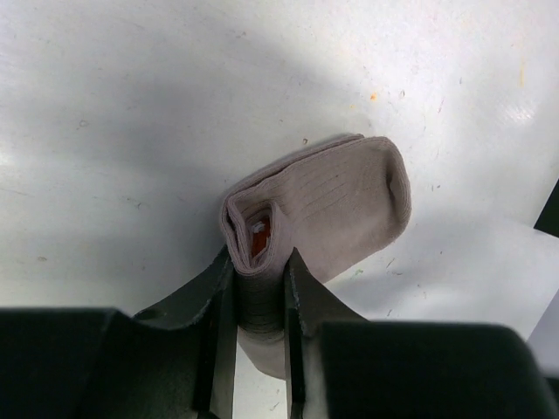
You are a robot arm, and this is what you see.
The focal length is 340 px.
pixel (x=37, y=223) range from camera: 4.3 in
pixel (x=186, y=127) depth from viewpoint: 4.9 in
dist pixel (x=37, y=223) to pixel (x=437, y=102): 7.9 in
